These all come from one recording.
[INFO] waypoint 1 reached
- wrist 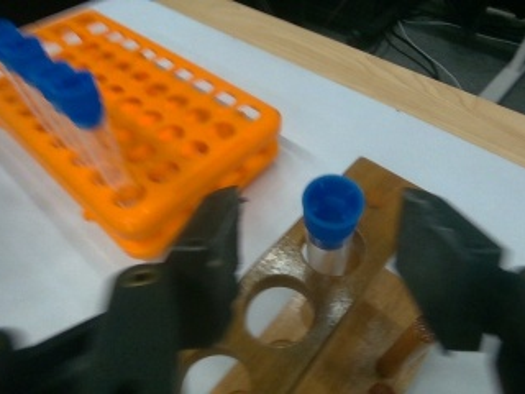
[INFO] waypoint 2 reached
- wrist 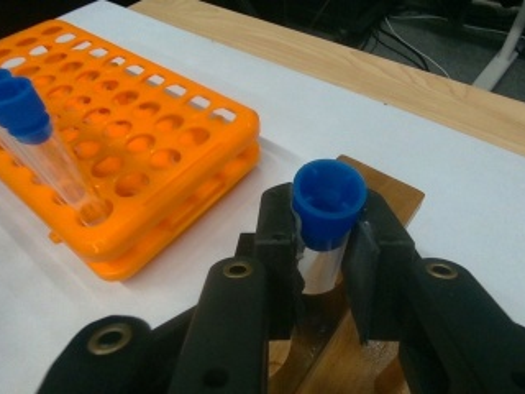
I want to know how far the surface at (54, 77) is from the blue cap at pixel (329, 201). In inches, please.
10.3 inches
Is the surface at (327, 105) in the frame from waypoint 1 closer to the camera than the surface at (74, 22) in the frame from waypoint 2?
yes
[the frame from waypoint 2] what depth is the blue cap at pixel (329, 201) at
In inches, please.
3.1 inches
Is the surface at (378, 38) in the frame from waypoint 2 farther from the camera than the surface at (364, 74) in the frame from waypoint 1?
yes
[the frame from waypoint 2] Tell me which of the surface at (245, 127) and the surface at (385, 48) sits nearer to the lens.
the surface at (245, 127)
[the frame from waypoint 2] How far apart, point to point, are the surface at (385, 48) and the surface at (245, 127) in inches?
61.4 inches
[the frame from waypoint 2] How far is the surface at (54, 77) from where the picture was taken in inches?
10.4 inches
